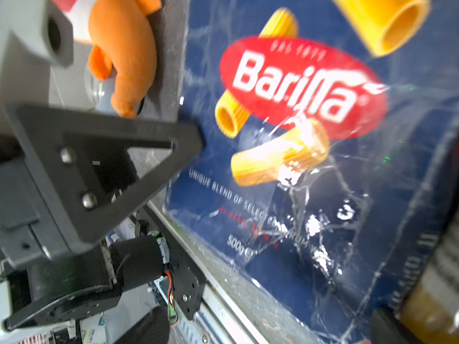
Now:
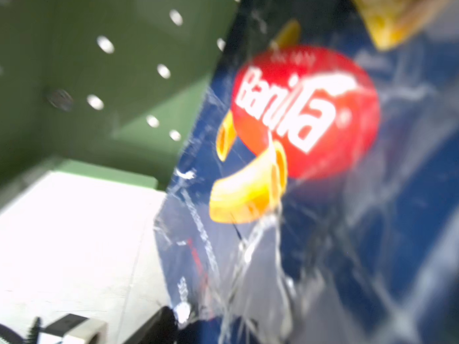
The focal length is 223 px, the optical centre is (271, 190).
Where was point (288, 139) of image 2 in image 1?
moved
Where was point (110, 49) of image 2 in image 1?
out of view
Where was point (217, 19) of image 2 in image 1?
out of view
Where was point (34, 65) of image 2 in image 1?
out of view
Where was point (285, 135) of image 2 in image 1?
moved
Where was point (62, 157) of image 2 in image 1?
out of view
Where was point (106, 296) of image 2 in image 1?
out of view
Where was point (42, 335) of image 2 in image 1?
out of view
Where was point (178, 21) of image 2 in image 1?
out of view
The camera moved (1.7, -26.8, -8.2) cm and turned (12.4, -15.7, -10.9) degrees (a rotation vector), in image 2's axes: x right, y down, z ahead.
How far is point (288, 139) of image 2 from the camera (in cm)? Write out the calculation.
In image 1: it moved, so can't triangulate
Estimated depth ~ 7.8 cm
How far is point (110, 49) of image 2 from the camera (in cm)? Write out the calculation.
In image 1: out of view, so can't triangulate
Estimated depth ~ 12.6 cm
